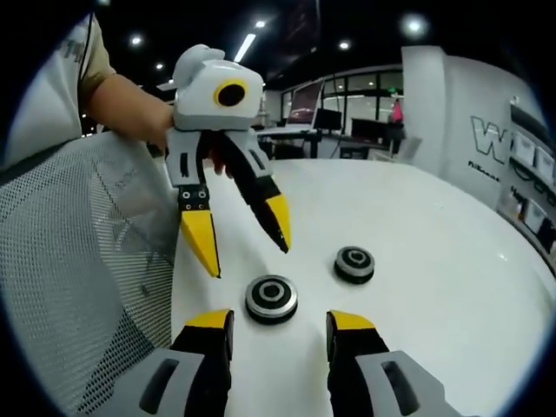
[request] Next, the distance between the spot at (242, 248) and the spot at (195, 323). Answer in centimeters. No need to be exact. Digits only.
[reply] 13
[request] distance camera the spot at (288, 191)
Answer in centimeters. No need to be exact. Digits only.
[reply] 37
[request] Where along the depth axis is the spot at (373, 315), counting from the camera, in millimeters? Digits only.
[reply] 131
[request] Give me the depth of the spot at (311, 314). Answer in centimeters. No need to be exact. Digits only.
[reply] 14
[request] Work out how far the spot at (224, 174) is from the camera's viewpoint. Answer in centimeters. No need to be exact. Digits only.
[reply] 47
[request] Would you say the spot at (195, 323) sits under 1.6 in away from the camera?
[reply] no
